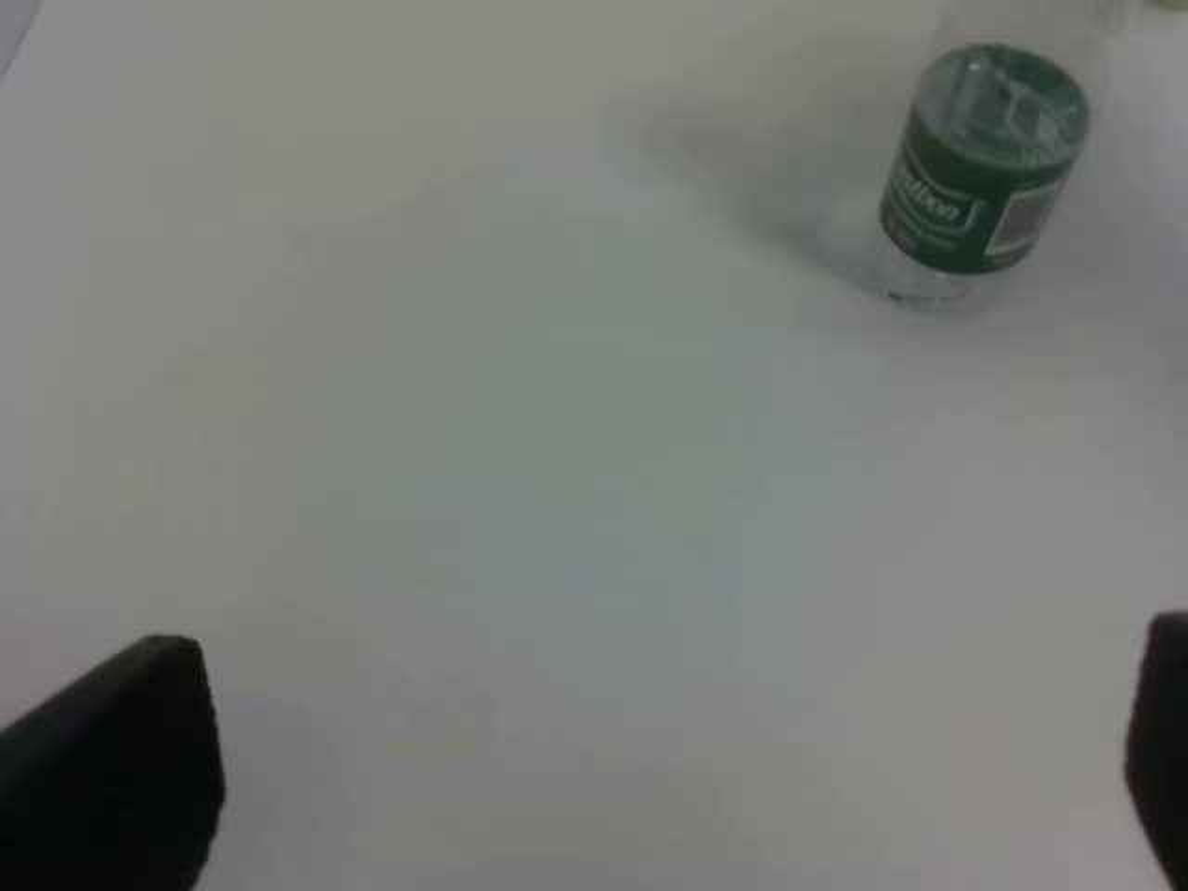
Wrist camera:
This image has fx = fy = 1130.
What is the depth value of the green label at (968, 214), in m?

The green label at (968, 214) appears at a camera distance of 0.373 m.

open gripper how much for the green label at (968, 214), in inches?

To grasp the green label at (968, 214), the gripper must open about 2.0 in.

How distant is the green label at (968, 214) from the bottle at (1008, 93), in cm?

A straight line from the bottle at (1008, 93) to the green label at (968, 214) would be 4.4 cm long.

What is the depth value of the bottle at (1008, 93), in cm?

Seen from the camera, the bottle at (1008, 93) lies at a depth of 34.1 cm.

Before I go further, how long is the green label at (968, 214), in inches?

Measured along its longest side, the green label at (968, 214) is about 3.1 in.

